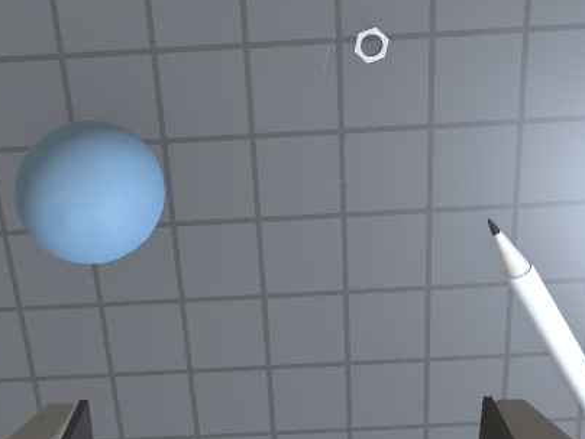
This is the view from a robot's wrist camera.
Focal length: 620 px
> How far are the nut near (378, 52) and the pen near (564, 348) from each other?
About 0.123 meters.
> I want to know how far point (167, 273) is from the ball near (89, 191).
About 0.062 meters.
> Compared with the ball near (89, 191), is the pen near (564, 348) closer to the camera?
Nope.
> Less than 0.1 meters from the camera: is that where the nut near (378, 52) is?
Nope.
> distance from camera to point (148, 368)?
About 0.233 meters.
